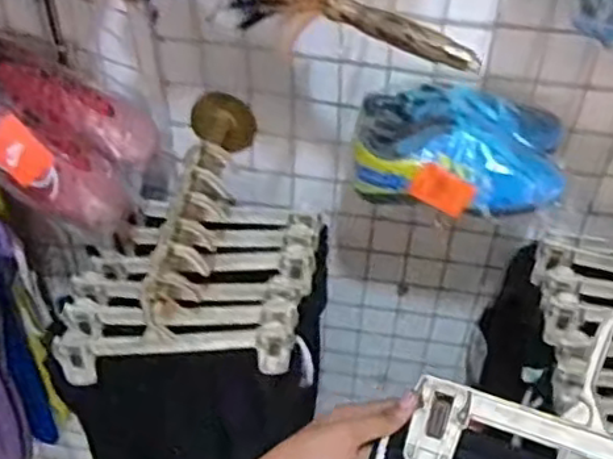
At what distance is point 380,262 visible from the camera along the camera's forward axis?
1.00 metres

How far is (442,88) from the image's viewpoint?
769 millimetres

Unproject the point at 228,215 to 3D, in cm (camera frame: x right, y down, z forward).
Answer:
(-8.9, -1.3, 88.4)

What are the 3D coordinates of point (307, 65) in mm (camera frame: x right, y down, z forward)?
(1, -168, 837)

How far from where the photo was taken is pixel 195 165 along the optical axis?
82.9 centimetres

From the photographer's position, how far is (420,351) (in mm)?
1086

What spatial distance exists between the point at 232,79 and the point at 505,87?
290 millimetres

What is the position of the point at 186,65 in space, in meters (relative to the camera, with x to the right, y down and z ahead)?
(-0.133, -0.177, 0.889)

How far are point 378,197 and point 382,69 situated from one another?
0.509 ft

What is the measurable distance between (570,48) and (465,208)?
195mm

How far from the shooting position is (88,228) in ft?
2.64

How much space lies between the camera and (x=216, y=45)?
0.83m

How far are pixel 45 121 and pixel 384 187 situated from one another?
0.33m

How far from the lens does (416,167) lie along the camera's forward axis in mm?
714

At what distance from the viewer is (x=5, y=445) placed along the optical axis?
3.660 feet

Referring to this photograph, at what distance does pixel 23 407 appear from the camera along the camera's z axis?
109.4 cm

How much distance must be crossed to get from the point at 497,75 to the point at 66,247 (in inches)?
24.58
